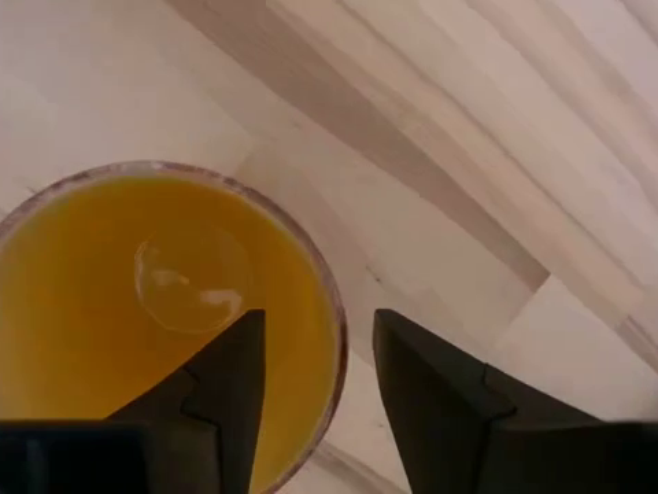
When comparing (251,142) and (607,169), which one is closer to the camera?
(251,142)

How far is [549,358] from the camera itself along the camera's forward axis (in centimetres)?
24.4

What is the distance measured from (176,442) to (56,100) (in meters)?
0.186

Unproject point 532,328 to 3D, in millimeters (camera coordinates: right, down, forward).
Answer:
(103, 42, 239)

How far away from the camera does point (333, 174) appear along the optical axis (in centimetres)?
20.7

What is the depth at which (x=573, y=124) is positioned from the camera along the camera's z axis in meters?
0.230

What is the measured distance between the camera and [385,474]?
231 millimetres

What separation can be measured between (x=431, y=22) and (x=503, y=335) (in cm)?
15.5

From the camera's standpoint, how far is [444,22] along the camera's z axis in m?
0.210

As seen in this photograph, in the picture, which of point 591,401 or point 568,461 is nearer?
point 568,461

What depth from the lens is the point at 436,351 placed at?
3.34 inches

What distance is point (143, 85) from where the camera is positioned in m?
0.184

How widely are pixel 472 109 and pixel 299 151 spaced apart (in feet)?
0.278

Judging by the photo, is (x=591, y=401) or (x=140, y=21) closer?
(x=140, y=21)

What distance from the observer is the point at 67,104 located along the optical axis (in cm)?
17.8

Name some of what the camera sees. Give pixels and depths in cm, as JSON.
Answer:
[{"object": "mug", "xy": [145, 323], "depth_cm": 18.3}]

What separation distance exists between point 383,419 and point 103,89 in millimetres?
200

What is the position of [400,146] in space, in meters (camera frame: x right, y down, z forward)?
(0.033, -0.047, 0.212)
